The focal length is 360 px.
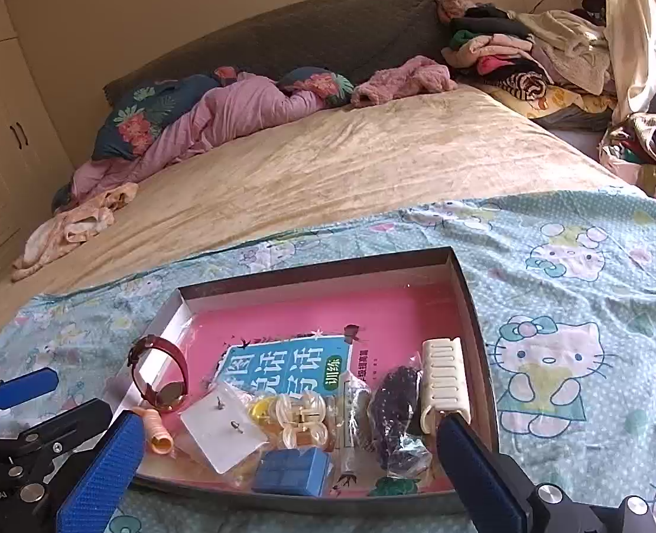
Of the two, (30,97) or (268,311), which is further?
(30,97)

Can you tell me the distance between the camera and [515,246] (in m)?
0.36

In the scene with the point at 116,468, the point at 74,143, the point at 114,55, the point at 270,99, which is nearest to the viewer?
the point at 116,468

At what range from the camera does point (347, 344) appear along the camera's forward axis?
11.66 inches

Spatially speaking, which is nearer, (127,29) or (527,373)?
(527,373)

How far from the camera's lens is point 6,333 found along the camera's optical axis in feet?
1.67

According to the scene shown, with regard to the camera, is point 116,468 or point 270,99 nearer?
point 116,468

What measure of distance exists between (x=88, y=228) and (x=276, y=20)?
4.998 feet

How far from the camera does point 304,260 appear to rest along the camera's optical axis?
17.10 inches

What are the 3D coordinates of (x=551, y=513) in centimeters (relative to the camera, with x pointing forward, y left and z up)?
(5.4, -5.1, -5.0)

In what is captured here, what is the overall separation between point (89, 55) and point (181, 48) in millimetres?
776

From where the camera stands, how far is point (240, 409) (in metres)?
0.23

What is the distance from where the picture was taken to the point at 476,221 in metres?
0.42

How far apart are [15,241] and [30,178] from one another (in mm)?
506

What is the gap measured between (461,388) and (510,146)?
25.05 inches

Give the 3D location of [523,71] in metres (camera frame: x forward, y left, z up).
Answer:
(1.199, -0.825, 0.835)

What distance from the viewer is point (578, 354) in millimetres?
221

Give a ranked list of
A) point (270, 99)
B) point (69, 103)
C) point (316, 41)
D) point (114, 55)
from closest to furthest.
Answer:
point (270, 99), point (316, 41), point (114, 55), point (69, 103)

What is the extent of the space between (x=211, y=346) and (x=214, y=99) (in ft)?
4.45

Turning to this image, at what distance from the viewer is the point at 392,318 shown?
313 millimetres

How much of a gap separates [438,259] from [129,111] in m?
1.45

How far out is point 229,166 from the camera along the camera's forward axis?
1019mm

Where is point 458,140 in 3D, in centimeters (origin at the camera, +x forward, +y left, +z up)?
(72.8, -28.7, 28.1)
